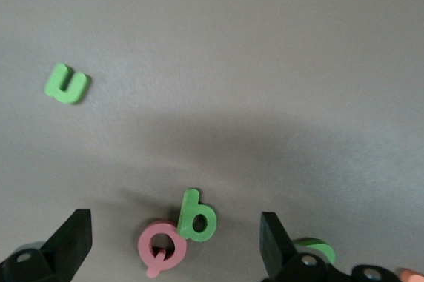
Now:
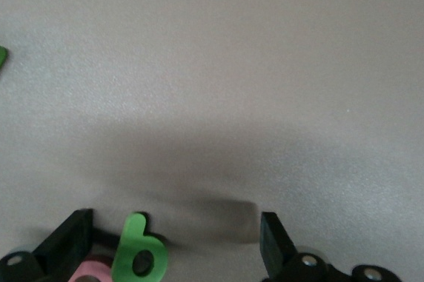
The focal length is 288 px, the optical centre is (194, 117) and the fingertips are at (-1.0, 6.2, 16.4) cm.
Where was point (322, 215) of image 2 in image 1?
[330, 185]
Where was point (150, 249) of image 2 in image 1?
[203, 214]
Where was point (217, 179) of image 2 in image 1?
[248, 161]
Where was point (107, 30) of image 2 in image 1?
[159, 56]
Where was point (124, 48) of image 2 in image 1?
[173, 68]
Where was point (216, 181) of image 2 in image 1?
[247, 162]
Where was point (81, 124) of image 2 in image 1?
[146, 127]
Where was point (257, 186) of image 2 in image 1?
[279, 165]
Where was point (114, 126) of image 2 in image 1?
[169, 127]
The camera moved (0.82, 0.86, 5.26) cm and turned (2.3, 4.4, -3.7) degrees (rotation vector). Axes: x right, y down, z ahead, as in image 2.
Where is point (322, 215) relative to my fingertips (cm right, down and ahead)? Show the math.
In image 1: (330, 185)
Lens distortion: small
With the camera's turn undone = (330, 185) rotated by (-2.3, -4.4, 3.7) degrees = (300, 203)
Disparity in x = 300 − 322 = -22 px
Pixels from centre = 300 − 194 = 106 px
Depth = (focal length × move right − pixels from centre × move ahead) / disparity = (288 × 0.82 − 106 × 5.26) / (-22) = (236.16 − 557.56) / (-22) = -321.4 / (-22) = 14.6 cm
Right of the camera = (x − centre x) × depth / focal length = (322 − 194) × 14.6 / 288 = 6.5 cm
Down from the camera = (y − centre y) × depth / focal length = (215 − 117) × 14.6 / 288 = 5.0 cm
From the fingertips = (right, down, depth) − fingertips = (6.5, 5.0, 14.6) − (-1.0, 6.2, 16.4) = (7.5, -1.2, -1.8) cm
If I closed now, would that point be between the fingertips? no
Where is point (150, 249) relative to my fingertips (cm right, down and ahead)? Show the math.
In image 1: (203, 214)
Lens distortion: small
With the camera's turn undone = (203, 214) rotated by (-2.3, -4.4, 3.7) degrees = (174, 227)
Disparity in x = 174 − 150 = 24 px
Pixels from centre = 174 − 194 = -20 px
Depth = (focal length × move right − pixels from centre × move ahead) / disparity = (288 × 0.82 − (-20) × 5.26) / 24 = (236.16 − (-105.2)) / 24 = 341.36 / 24 = 14.2 cm
Right of the camera = (x − centre x) × depth / focal length = (150 − 194) × 14.2 / 288 = -2.2 cm
Down from the camera = (y − centre y) × depth / focal length = (249 − 117) × 14.2 / 288 = 6.5 cm
From the fingertips = (right, down, depth) − fingertips = (-2.2, 6.5, 14.2) − (-1.0, 6.2, 16.4) = (-1.2, 0.3, -2.2) cm
If I closed now, would that point be between the fingertips? yes
